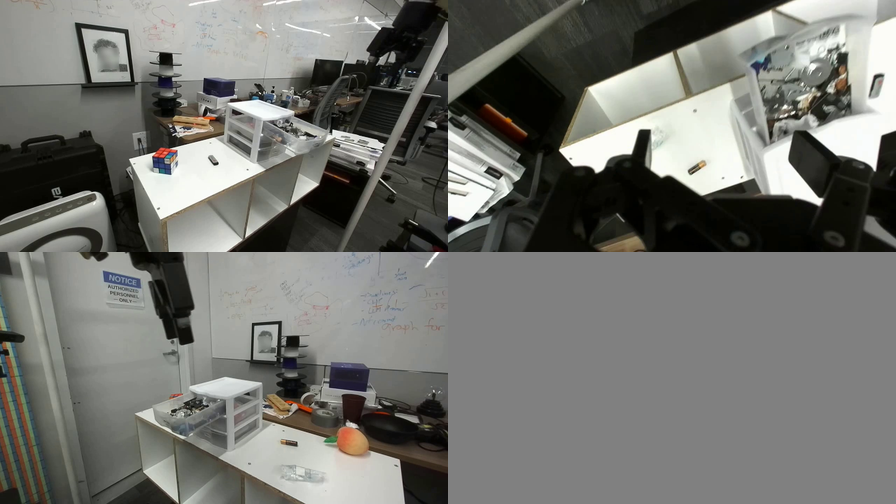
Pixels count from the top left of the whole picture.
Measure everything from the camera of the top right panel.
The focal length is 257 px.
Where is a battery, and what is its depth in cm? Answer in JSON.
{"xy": [697, 167], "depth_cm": 58.9}
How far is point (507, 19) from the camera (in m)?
1.114
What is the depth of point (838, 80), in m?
0.365
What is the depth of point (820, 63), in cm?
35.1
